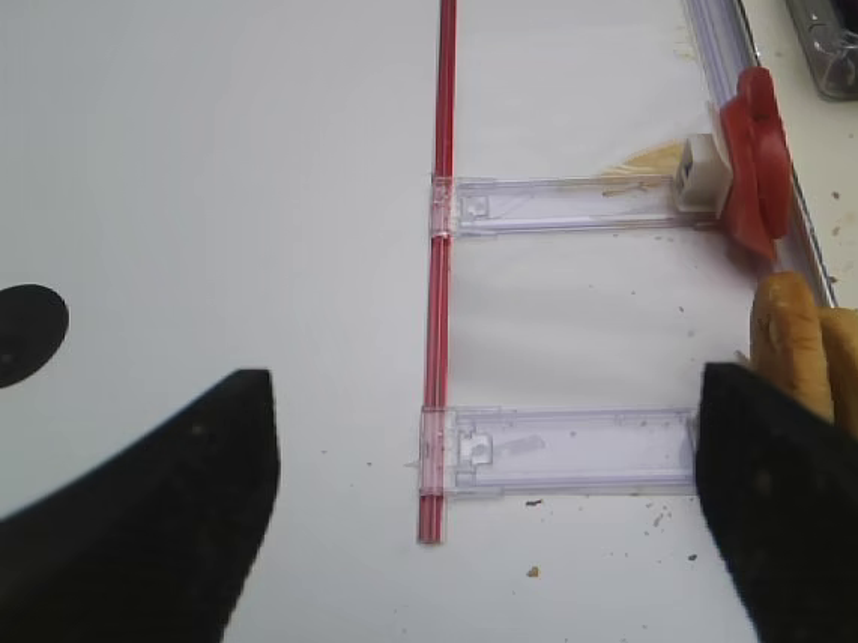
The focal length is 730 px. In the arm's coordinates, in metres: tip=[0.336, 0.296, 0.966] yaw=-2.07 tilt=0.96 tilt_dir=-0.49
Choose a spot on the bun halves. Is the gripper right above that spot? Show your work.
Bun halves: at (834, 364)
Where the gripper would land: (491, 608)
Gap right in the picture ≈ 0.121 m
Gap up in the picture ≈ 0.064 m
Picture right, in the arm's axes = (cos(yaw), sin(yaw)) = (cos(-2.07), sin(-2.07)) = (-0.479, -0.878)
Picture up, in the arm's axes = (-sin(yaw), cos(yaw)) = (0.878, -0.479)
Move = gap right × picture right + gap up × picture up = 0.121 × (-0.479, -0.878) + 0.064 × (0.878, -0.479) = (-0.002, -0.137) m
Target = tip + move = (0.336, 0.296) + (-0.002, -0.137) = (0.334, 0.159) m
Distance to move = √((-0.002)² + (-0.137)²) = 0.137 m
Lined up (within 0.02 m)? 0.137 ≥ 0.02, so no
